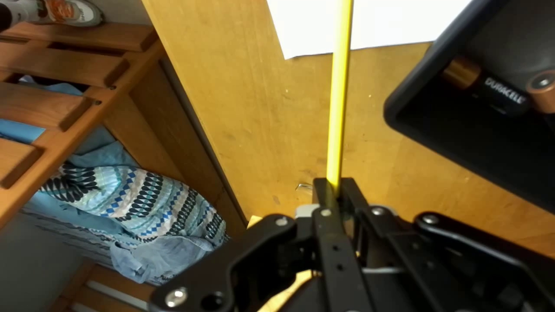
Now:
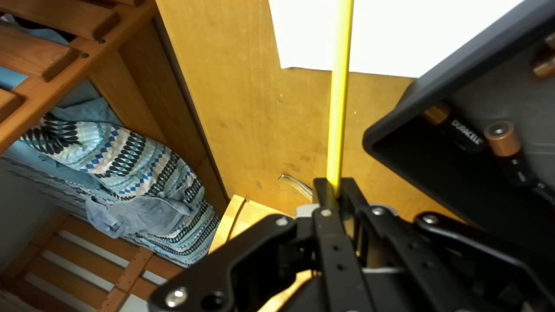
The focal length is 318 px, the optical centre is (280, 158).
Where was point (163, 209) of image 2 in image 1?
[186, 248]
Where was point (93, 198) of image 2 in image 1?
[116, 244]
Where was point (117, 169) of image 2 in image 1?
[137, 211]
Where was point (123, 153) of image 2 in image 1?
[141, 194]
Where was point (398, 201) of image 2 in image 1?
[432, 195]
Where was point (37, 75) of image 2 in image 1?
[54, 126]
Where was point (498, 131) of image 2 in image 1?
[543, 82]
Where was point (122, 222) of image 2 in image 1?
[147, 266]
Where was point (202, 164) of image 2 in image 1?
[221, 198]
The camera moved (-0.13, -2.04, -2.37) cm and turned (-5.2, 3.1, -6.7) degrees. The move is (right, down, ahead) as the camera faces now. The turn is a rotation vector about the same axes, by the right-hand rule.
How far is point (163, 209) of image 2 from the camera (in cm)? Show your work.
In image 1: (186, 248)
Lens distortion: small
With the camera's turn undone = (186, 248) rotated by (5.2, -3.1, 6.7) degrees = (161, 206)
Disparity in y = 206 - 209 = -3 px, too small to triangulate
Estimated depth: about 169.6 cm
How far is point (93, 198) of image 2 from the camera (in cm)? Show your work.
In image 1: (116, 244)
Lens distortion: small
With the camera's turn undone = (116, 244) rotated by (5.2, -3.1, 6.7) degrees = (89, 195)
Disparity in x = 89 - 93 = -4 px, too small to triangulate
Estimated depth: about 187.4 cm
